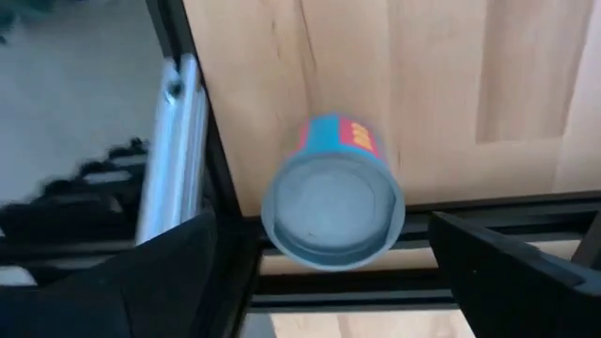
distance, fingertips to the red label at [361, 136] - 5.4 centimetres
